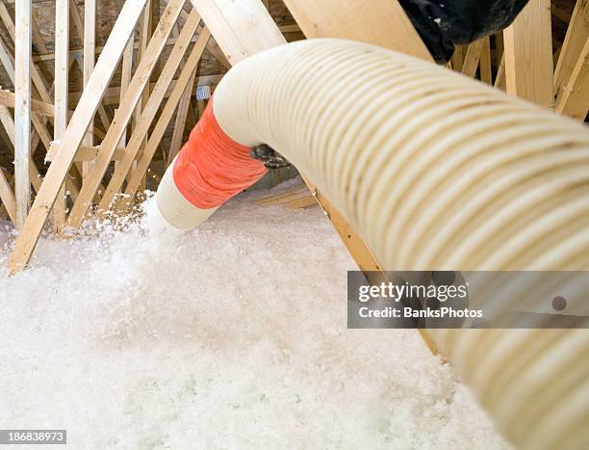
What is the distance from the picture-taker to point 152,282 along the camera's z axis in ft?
7.80

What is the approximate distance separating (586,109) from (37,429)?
7.16 feet

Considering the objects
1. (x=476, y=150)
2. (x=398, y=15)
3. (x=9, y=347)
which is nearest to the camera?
(x=476, y=150)

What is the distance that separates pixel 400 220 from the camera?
430 millimetres

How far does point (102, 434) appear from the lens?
1.57m

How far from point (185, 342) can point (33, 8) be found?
2.80 m

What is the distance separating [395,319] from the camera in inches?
80.4

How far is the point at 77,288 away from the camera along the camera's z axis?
239 cm

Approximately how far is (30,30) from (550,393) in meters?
2.78

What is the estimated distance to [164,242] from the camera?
2709 millimetres

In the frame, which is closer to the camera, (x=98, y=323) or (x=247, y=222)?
(x=98, y=323)

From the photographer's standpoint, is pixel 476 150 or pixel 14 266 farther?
pixel 14 266

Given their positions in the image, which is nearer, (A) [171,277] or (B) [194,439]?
(B) [194,439]

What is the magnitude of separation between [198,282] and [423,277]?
2.13 metres

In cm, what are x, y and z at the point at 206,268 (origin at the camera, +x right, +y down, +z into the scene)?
(-52, 25, 258)

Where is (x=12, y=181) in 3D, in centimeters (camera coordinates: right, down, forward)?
(-276, -42, 430)

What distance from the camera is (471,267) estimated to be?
0.37 meters

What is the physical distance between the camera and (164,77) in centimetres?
283

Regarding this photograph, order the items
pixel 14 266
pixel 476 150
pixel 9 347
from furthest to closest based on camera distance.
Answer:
pixel 14 266, pixel 9 347, pixel 476 150

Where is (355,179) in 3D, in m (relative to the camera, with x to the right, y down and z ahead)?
(0.07, -0.05, 0.49)

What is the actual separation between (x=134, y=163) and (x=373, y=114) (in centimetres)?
325

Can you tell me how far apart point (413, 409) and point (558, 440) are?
1433 mm

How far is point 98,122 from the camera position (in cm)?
419
